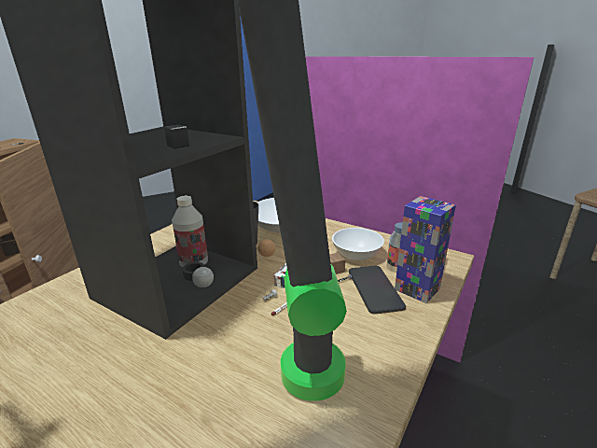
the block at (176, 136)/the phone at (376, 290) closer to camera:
The block.
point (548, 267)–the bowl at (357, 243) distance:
164.9 centimetres.
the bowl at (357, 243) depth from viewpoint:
94.3 centimetres.
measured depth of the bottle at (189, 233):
80.1 centimetres.
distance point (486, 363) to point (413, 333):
98.5 centimetres.
